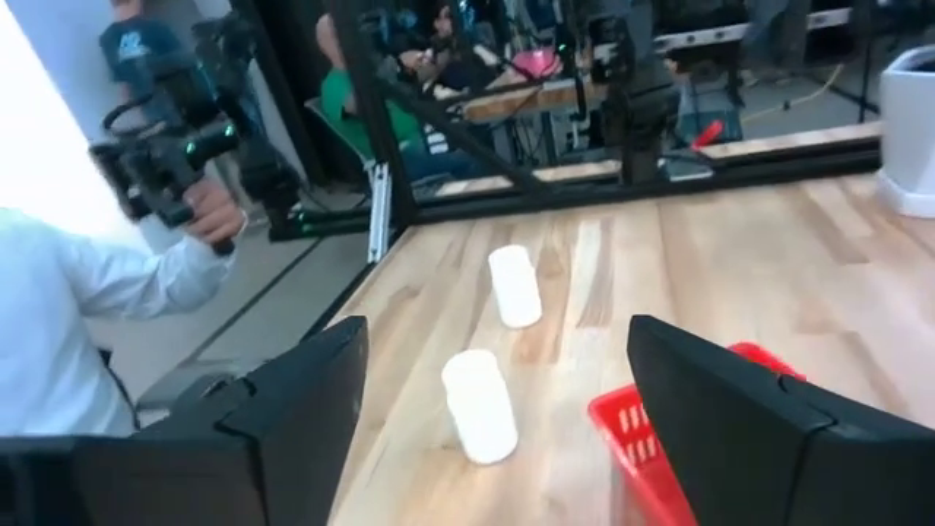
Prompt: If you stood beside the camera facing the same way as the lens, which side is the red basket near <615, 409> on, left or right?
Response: right

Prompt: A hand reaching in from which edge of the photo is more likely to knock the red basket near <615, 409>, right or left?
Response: right

